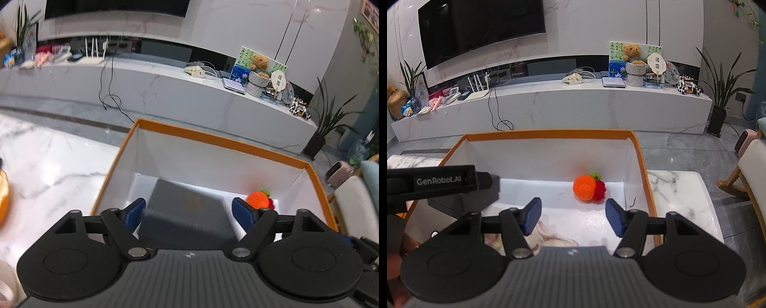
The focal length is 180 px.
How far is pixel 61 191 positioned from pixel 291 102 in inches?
57.77

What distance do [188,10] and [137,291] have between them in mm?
1321

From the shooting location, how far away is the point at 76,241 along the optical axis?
0.187 ft

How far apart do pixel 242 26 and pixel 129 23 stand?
78.9cm

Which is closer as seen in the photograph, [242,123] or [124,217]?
[124,217]

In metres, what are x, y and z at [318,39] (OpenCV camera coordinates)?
(0.990, -0.918, 0.843)

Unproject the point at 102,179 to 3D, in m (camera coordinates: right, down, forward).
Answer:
(-0.150, 0.036, 0.278)

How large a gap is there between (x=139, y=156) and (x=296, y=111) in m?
1.277

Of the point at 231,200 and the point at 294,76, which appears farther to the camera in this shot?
the point at 294,76

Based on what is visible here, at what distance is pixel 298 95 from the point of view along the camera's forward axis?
4.008 feet

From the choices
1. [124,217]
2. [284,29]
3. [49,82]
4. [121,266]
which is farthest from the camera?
[49,82]

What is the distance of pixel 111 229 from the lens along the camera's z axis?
7.5 cm

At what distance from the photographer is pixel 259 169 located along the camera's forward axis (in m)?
0.275

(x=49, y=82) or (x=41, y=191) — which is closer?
(x=41, y=191)

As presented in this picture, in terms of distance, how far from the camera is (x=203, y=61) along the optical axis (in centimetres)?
118.6

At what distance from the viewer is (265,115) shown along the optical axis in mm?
1123

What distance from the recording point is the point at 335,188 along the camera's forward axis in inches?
43.99

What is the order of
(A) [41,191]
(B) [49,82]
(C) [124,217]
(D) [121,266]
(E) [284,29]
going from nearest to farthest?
1. (D) [121,266]
2. (C) [124,217]
3. (A) [41,191]
4. (E) [284,29]
5. (B) [49,82]

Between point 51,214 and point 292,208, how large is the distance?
415mm

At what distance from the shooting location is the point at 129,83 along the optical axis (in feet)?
3.347

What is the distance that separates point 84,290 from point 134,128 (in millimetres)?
196

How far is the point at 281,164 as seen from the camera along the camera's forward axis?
265mm

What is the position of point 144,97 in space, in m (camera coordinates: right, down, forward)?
(-0.296, -0.396, 1.090)
